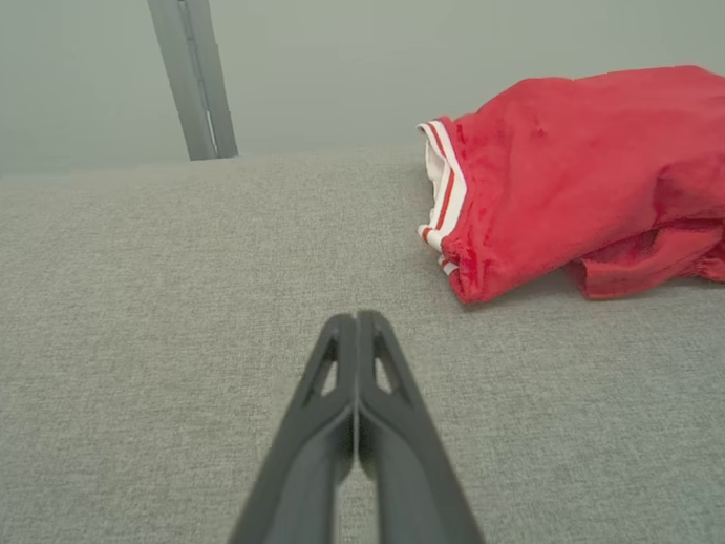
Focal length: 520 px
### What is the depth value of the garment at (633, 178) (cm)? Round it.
approx. 25 cm

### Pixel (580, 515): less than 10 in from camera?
yes

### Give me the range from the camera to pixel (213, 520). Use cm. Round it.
approx. 18 cm

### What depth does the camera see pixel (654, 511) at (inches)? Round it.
approx. 7 in

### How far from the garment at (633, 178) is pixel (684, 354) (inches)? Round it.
approx. 3 in

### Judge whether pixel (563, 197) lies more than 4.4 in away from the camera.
yes

